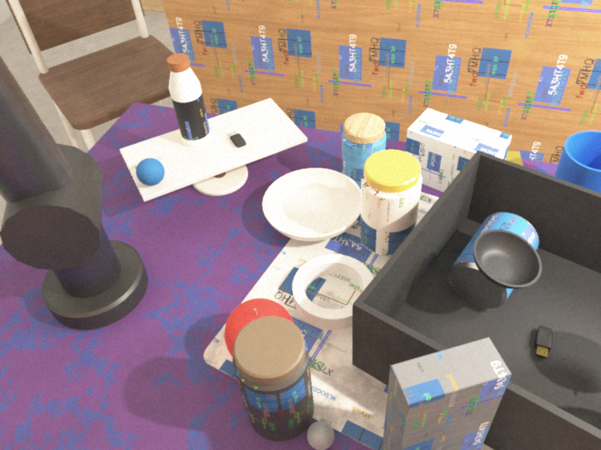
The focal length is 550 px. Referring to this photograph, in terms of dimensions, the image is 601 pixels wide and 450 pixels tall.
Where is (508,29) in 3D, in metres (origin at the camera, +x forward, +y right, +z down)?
(0.954, 0.357, -0.337)

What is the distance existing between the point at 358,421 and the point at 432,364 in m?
0.197

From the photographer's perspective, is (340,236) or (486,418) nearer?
(486,418)

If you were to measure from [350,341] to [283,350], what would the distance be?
17.9 cm

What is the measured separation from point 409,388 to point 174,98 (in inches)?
21.50

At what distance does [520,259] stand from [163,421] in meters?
0.450

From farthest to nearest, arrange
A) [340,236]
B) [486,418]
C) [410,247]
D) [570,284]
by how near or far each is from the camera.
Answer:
1. [340,236]
2. [570,284]
3. [410,247]
4. [486,418]

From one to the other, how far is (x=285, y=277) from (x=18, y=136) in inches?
14.49

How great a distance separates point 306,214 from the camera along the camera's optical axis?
83.1 cm

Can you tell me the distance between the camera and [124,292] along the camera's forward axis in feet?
2.328

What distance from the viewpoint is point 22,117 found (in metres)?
0.540

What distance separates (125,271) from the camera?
735 millimetres

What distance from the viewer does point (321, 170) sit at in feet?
2.792

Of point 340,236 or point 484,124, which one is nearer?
point 340,236

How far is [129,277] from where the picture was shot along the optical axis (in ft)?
2.387

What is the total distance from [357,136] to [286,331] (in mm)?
345

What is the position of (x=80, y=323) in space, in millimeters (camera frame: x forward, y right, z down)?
(701, -278, 125)

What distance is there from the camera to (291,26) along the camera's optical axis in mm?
1084

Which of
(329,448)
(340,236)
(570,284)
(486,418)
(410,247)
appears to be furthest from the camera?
(340,236)

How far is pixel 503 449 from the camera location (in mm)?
564

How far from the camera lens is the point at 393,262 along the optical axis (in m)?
0.604

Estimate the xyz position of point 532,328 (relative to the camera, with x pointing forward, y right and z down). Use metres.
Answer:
(0.670, 0.280, 0.126)
